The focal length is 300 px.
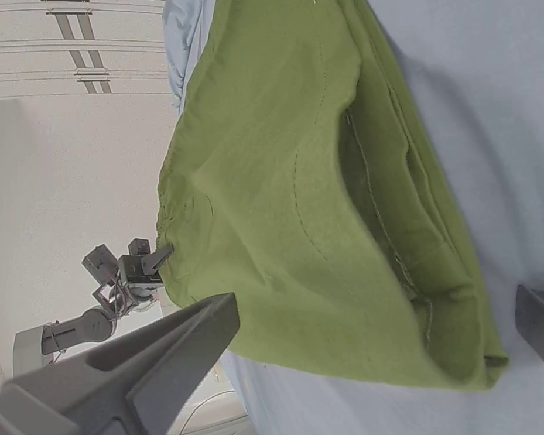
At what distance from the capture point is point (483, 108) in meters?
0.061

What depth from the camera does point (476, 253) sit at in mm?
75

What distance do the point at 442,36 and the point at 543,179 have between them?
0.168ft

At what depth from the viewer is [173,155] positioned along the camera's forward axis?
422 mm

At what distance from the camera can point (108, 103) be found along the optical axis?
250.6 cm

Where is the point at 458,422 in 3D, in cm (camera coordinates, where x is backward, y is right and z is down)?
(-8.9, 6.0, 7.9)

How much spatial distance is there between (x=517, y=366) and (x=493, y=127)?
0.222 ft

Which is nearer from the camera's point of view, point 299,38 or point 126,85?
point 299,38

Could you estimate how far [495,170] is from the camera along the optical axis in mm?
62

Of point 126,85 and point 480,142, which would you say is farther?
point 126,85

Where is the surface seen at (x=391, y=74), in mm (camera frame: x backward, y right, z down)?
(-90, 39, -49)

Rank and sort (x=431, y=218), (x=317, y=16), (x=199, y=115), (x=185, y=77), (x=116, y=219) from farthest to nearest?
(x=116, y=219)
(x=185, y=77)
(x=199, y=115)
(x=317, y=16)
(x=431, y=218)

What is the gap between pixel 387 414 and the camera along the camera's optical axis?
0.133 meters

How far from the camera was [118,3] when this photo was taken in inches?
49.03

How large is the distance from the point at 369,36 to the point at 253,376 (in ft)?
1.529

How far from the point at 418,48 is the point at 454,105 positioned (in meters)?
0.024

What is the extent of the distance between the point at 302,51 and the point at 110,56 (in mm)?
2128

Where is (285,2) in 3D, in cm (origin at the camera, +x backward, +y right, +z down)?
(-13.9, 0.1, -11.4)

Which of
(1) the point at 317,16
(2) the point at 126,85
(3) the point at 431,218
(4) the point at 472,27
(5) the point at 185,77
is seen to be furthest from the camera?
(2) the point at 126,85

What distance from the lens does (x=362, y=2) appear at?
0.097m

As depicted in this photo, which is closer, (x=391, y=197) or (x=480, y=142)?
(x=480, y=142)

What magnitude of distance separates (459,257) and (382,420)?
0.364 ft

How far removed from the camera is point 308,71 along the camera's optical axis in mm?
129
